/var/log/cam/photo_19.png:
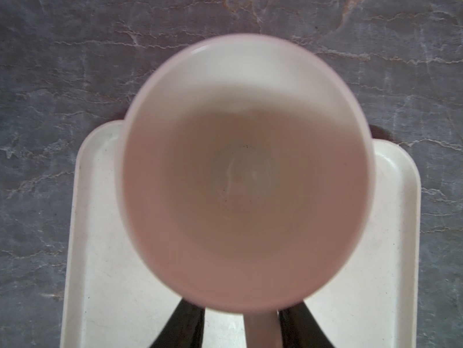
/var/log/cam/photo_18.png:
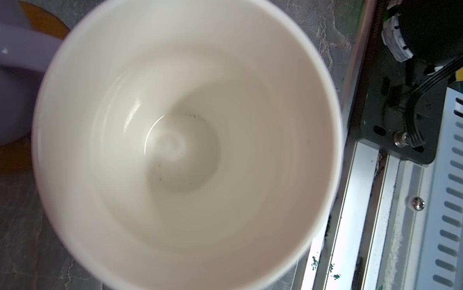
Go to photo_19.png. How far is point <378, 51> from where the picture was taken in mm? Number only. 165
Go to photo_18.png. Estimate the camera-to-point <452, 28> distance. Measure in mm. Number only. 182
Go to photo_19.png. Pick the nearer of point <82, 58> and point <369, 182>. point <369, 182>
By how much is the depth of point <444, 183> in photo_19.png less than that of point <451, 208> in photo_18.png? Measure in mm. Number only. 85
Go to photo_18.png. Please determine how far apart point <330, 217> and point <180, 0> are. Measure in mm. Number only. 193
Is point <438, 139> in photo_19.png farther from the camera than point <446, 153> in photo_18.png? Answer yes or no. no
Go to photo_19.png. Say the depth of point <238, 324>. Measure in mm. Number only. 161
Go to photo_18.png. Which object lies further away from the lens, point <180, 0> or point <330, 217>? point <330, 217>
